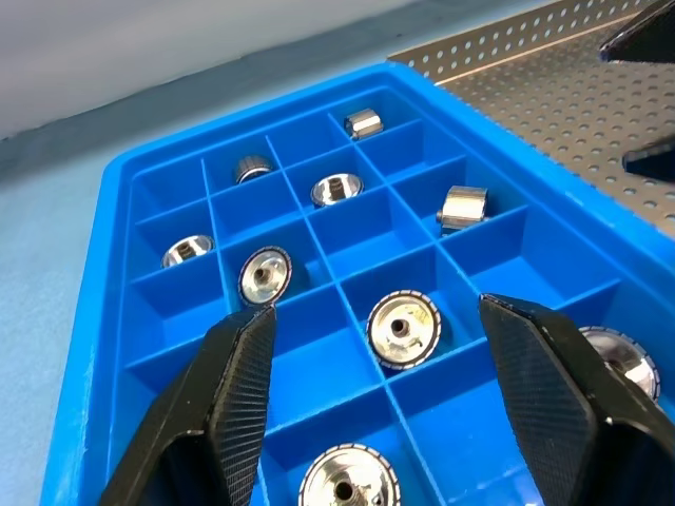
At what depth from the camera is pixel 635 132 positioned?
290 millimetres

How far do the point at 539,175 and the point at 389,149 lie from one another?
0.12 m

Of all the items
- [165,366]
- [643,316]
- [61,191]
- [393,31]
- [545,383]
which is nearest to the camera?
[545,383]

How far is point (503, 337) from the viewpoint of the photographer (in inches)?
3.66

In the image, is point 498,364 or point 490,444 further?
point 490,444

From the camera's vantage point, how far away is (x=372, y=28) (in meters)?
0.56

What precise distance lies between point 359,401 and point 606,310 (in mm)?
111

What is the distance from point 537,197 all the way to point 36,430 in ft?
0.99

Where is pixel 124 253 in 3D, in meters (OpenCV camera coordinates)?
(-0.122, -0.001, 0.240)

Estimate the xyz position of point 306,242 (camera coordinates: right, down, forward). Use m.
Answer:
(-0.018, -0.008, 0.247)

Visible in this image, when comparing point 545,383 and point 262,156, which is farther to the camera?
point 262,156

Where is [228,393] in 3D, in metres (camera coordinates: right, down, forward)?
(-0.018, 0.023, 0.068)

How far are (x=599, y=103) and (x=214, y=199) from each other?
0.30m

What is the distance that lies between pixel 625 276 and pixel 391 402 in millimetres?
103

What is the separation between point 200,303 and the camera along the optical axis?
0.25m

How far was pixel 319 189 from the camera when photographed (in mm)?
270

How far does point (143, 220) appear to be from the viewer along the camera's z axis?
0.885 feet

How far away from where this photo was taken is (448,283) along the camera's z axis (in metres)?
0.20

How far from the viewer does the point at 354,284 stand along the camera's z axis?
202mm

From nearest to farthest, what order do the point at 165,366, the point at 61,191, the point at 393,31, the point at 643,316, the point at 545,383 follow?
the point at 545,383 < the point at 643,316 < the point at 165,366 < the point at 61,191 < the point at 393,31

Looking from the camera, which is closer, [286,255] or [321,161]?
[286,255]

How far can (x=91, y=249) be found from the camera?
0.24 m

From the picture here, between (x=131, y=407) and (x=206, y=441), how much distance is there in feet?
0.46
